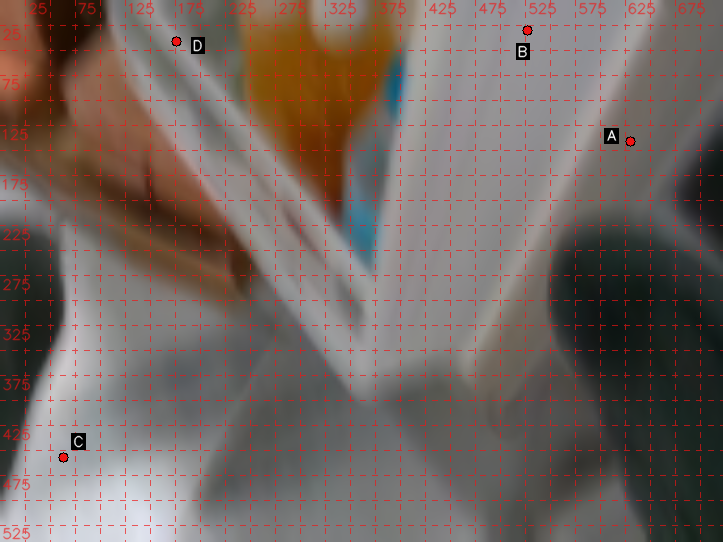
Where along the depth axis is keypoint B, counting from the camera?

Roughly 262 mm

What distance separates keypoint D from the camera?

Roughly 505 mm

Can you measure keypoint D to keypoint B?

Roughly 308 mm

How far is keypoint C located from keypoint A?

Roughly 636 mm

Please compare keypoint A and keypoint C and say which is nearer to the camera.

Keypoint A

